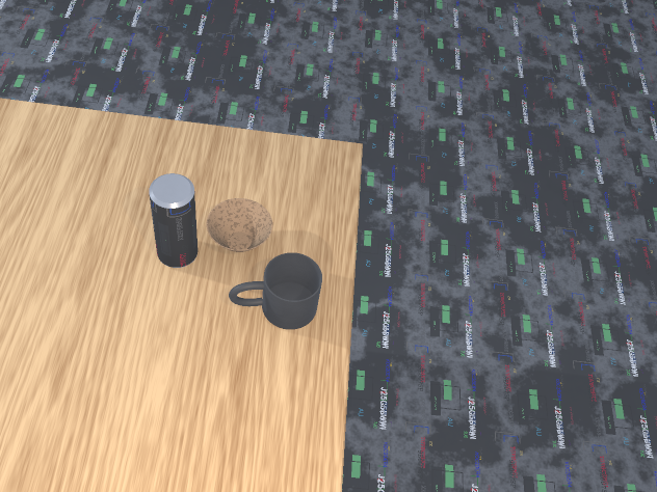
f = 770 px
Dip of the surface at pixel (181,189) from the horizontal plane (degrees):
0°
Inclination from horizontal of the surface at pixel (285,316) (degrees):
90°
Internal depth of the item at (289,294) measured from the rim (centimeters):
6.6 centimeters
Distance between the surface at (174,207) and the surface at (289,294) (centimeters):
19.5 centimeters
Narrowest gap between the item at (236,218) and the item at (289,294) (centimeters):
3.9 centimeters
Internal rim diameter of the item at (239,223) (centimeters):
8.3 centimeters
